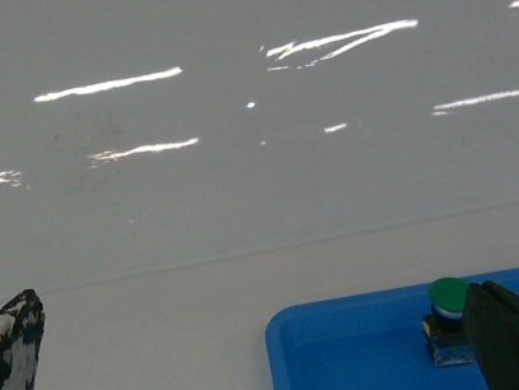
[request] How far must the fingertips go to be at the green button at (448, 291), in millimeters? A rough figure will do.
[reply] roughly 381mm
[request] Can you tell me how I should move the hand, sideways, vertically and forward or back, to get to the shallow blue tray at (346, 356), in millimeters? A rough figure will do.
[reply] right 117mm, down 311mm, forward 253mm
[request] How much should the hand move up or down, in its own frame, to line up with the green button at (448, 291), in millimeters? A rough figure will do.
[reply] down 223mm
